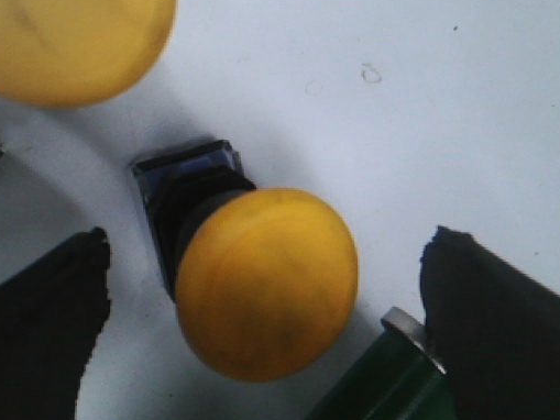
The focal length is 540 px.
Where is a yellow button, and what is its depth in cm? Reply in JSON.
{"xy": [266, 283], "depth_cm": 10.3}
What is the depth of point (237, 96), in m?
0.178
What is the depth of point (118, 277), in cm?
10.6
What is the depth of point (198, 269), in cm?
9.9
